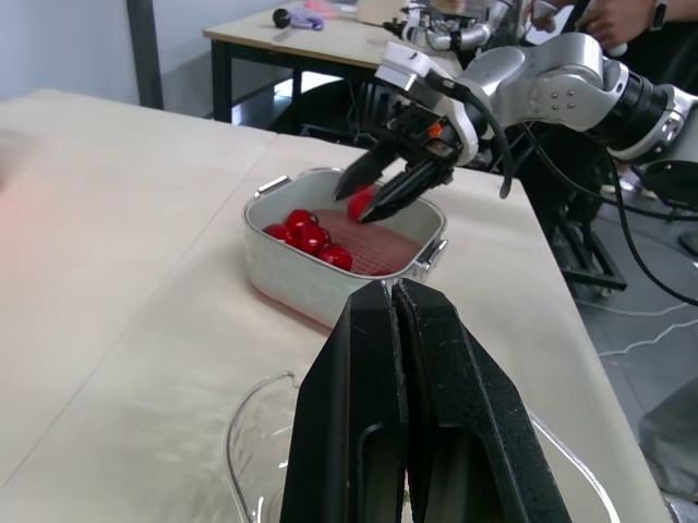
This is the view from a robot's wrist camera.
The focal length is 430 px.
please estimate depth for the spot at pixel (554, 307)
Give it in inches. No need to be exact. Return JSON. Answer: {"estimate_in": 17}
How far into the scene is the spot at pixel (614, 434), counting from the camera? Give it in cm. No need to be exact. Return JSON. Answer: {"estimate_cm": 32}
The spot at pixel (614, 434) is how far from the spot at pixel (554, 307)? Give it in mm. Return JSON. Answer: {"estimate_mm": 143}
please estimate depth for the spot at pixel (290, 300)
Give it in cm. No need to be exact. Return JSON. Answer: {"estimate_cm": 34}
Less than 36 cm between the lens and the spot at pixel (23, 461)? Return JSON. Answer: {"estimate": true}
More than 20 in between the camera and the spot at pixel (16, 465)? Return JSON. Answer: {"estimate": false}
